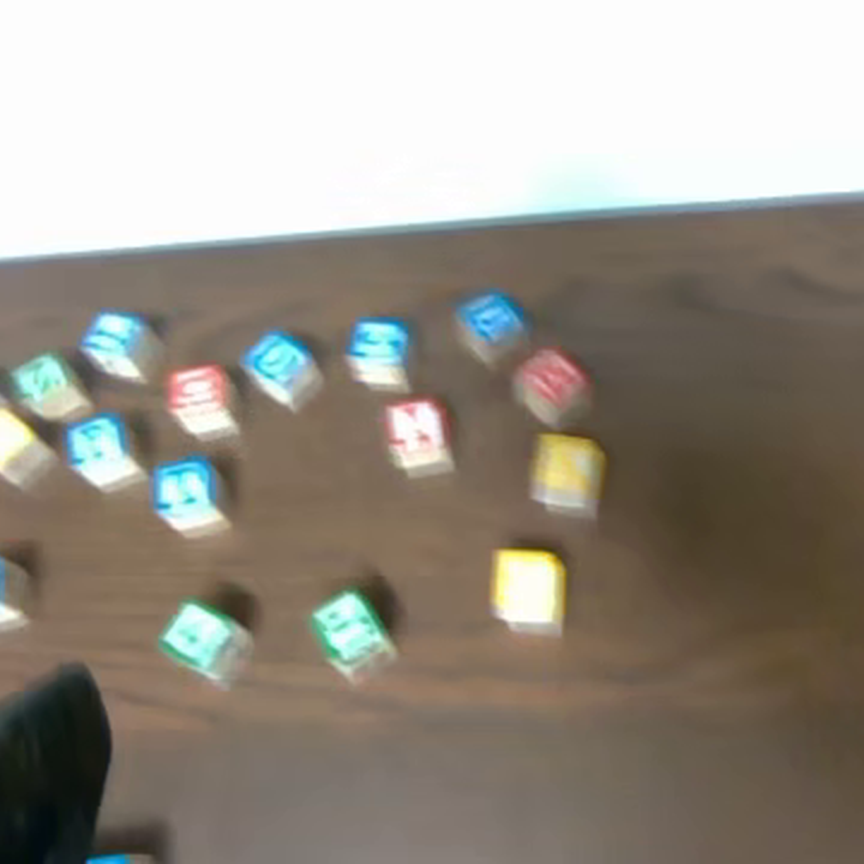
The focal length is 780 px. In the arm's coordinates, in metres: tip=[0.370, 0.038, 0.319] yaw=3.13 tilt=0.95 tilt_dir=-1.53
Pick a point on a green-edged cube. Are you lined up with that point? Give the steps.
Green-edged cube: pixel (349, 627)
Where the gripper would land if lowered vertically: (524, 836)
Gap right in the image: about -0.089 m
Gap up in the image: about 0.096 m
Image right, in the arm's axes = (cos(yaw), sin(yaw)) = (cos(3.13), sin(3.13)) = (-1.000, 0.012)
Image up, in the arm's axes = (-sin(yaw), cos(yaw)) = (-0.012, -1.000)
Move = gap right * image right + gap up * image up = -0.089 * (-1.000, 0.012) + 0.096 * (-0.012, -1.000) = (0.088, -0.097) m
New position = tip + move = (0.370, 0.038) + (0.088, -0.097) = (0.458, -0.059) m
Length of the move = sqrt(0.088^2 + (-0.097)^2) = 0.131 m
Lined up (within 0.02 m)? 0.131 >= 0.02, so no
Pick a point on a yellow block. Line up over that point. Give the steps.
Yellow block: pixel (529, 572)
Where the gripper would land if lowered vertically: (524, 836)
Gap right in the image: about 0.006 m
Gap up in the image: about 0.124 m
Image right, in the arm's axes = (cos(yaw), sin(yaw)) = (cos(3.13), sin(3.13)) = (-1.000, 0.012)
Image up, in the arm's axes = (-sin(yaw), cos(yaw)) = (-0.012, -1.000)
Move = gap right * image right + gap up * image up = 0.006 * (-1.000, 0.012) + 0.124 * (-0.012, -1.000) = (-0.007, -0.124) m
New position = tip + move = (0.370, 0.038) + (-0.007, -0.124) = (0.363, -0.086) m
Length of the move = sqrt((-0.007)^2 + (-0.124)^2) = 0.124 m
Lined up to begin with (within 0.02 m)? 0.124 >= 0.02, so no
